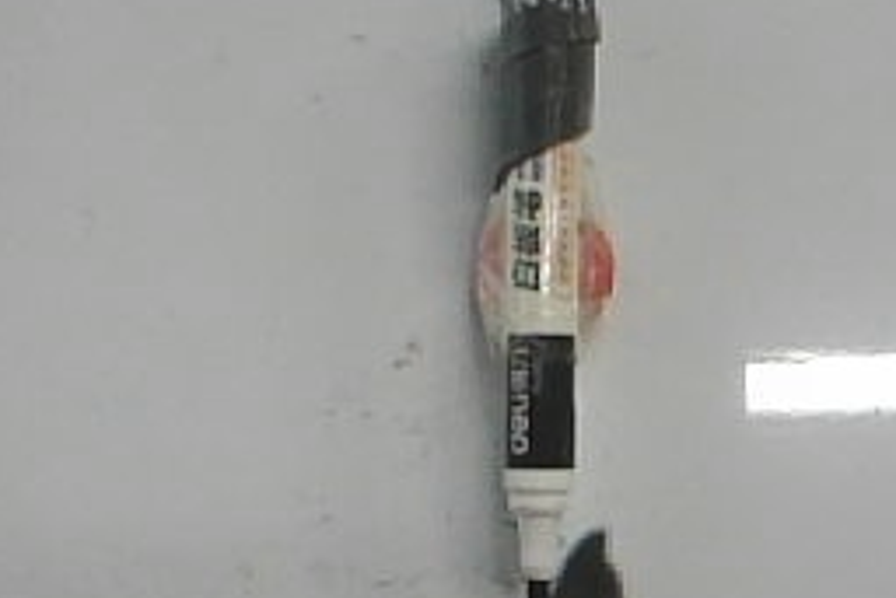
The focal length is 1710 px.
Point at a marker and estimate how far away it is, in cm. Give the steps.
Position in the image: (544, 246)
Edge pixels: (481, 272), (610, 281)
Span in pixels = √((610 − 481)² + (281 − 272)²) = 129 px
True span ≈ 2.7 cm
Depth = focal length × true span / span in pixels = 1710 × 2.7 / 129 = 35.8 cm
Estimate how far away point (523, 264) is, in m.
0.347
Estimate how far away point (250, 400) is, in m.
0.374
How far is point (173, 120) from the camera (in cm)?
37.8
